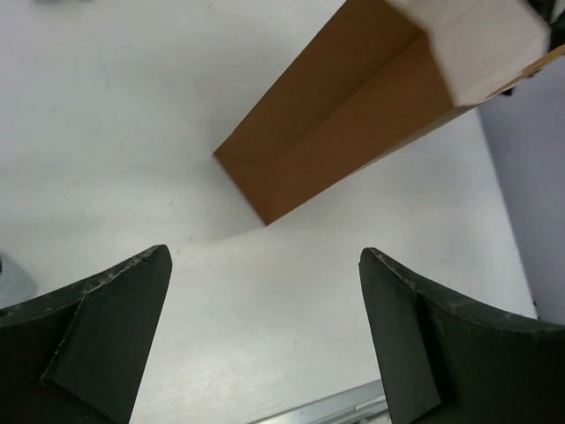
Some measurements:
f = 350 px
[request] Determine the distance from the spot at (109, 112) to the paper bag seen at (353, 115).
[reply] 272 mm
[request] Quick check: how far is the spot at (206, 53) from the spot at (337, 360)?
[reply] 432 mm
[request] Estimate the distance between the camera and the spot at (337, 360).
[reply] 434 mm
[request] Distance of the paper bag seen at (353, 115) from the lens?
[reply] 260 mm
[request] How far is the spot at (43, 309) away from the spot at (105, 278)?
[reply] 24 mm
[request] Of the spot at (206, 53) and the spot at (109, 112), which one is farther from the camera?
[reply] the spot at (206, 53)
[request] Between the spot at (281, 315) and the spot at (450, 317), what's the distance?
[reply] 355 mm
